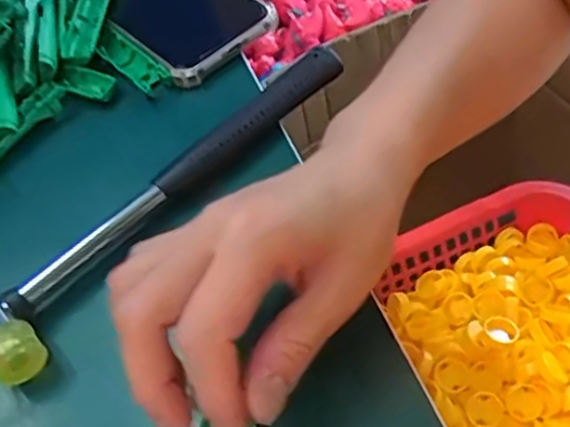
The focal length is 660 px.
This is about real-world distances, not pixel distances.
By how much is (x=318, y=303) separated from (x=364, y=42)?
2.124ft

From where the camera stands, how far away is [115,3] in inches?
17.52

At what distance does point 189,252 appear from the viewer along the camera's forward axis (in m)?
0.240

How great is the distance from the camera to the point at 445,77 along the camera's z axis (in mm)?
301

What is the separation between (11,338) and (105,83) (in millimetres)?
171

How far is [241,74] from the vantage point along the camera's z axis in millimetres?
416

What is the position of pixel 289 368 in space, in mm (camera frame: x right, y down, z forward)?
(3, 56, 235)

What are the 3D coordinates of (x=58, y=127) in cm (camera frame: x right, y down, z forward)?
(-12.9, -4.9, 40.1)

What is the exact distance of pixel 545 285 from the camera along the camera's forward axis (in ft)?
1.230

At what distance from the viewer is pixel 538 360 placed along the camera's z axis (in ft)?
1.086

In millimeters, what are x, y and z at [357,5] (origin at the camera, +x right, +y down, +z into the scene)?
(129, -355, 1140)

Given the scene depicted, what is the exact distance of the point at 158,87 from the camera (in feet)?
1.331

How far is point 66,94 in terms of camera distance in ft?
1.330

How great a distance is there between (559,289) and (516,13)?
0.158m

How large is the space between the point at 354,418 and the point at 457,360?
0.112 metres

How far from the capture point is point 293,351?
236 millimetres
